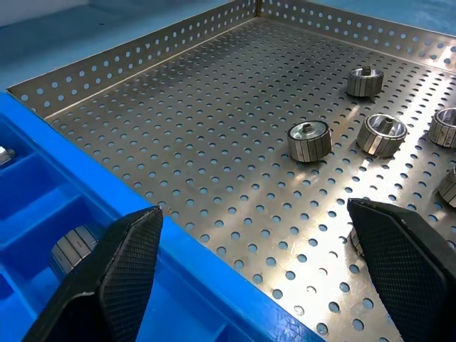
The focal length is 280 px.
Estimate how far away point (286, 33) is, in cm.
41.5
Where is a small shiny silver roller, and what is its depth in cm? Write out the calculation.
Pixel: (309, 137)
Endpoints: (288, 145), (330, 137)
Span in the image = √((330 - 288)² + (145 - 137)²) = 43 px
True span ≈ 3.6 cm
Distance = focal length × true span / span in the image = 280 × 3.6 / 43 = 23.4 cm
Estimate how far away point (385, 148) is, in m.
0.250
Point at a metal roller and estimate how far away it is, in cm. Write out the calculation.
Pixel: (382, 133)
Endpoints: (372, 154), (390, 116)
Span in the image = √((390 - 372)² + (154 - 116)²) = 42 px
True span ≈ 3.9 cm
Distance = focal length × true span / span in the image = 280 × 3.9 / 42 = 26.0 cm
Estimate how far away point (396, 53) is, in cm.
38.4
